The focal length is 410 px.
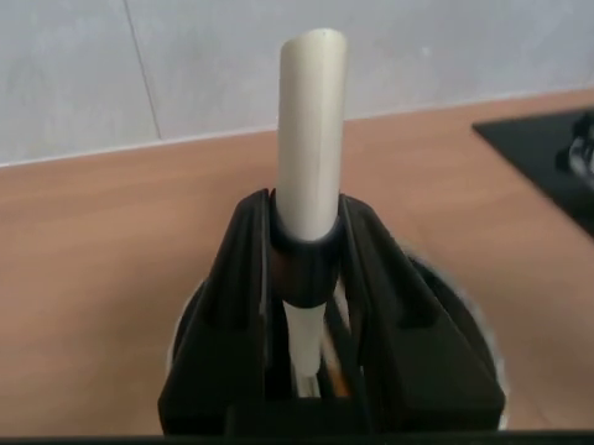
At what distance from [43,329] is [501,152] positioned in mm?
642

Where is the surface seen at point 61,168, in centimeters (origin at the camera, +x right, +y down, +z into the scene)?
(-35.9, -8.2, 59.3)

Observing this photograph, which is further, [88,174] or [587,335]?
[88,174]

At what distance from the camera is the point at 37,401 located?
345 mm

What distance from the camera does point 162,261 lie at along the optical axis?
47.4 cm

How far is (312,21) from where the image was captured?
584 mm

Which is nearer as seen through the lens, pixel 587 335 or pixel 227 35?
pixel 587 335

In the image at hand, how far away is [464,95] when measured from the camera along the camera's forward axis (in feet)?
2.56

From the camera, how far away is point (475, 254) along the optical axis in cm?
47.5

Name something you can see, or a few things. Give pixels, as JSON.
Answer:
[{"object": "cream utensil handle", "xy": [311, 124]}]

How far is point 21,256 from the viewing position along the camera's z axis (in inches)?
18.24

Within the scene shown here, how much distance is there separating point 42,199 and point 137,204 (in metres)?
0.14

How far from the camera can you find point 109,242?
48.8 centimetres

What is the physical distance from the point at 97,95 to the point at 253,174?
0.27 meters

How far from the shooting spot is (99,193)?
555 millimetres

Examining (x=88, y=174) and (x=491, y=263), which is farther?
(x=88, y=174)

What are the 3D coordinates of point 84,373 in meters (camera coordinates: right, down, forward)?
(-0.201, 0.143, 0.367)

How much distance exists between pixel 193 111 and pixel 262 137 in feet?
0.40
